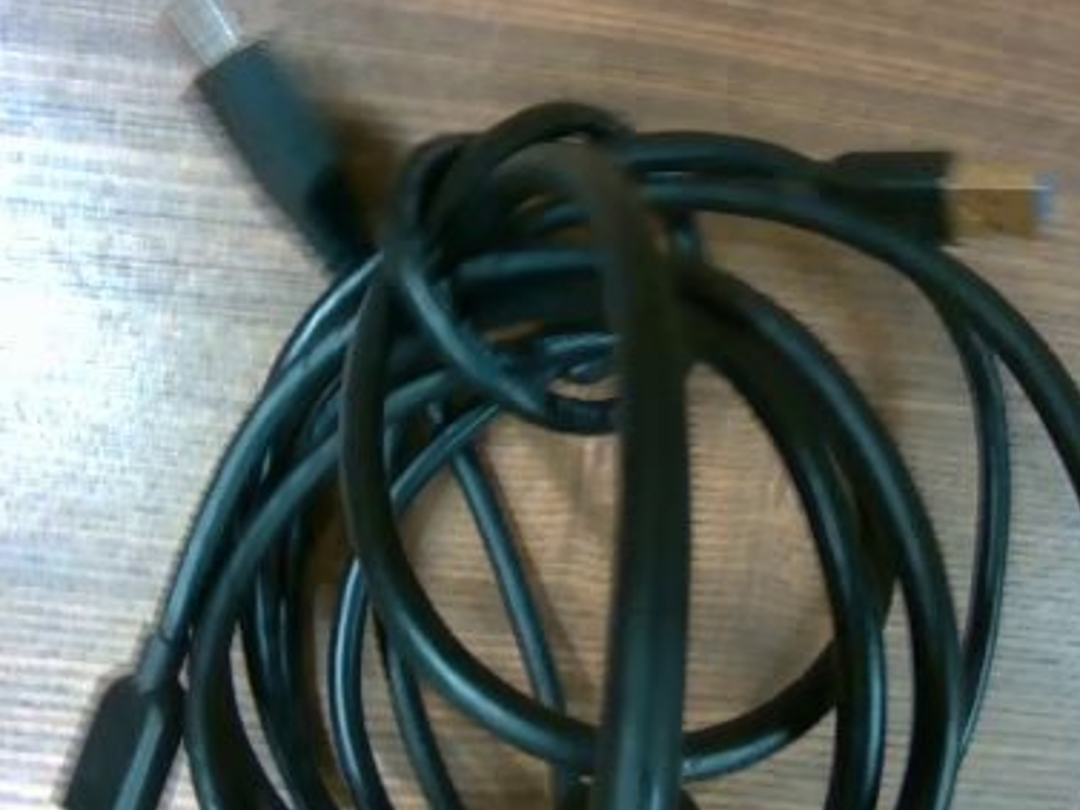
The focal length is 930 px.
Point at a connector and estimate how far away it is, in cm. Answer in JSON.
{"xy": [110, 794], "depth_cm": 13.5}
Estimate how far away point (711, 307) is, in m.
0.11
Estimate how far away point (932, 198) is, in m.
0.14
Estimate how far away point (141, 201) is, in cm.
15.6
